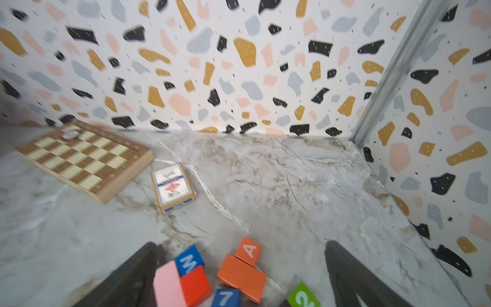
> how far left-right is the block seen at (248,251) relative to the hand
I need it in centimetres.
Right 0.9 centimetres.
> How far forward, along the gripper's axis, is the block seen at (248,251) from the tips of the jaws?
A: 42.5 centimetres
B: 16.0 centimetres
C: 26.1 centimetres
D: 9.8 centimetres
D
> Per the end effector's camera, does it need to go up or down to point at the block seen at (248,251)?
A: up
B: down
B
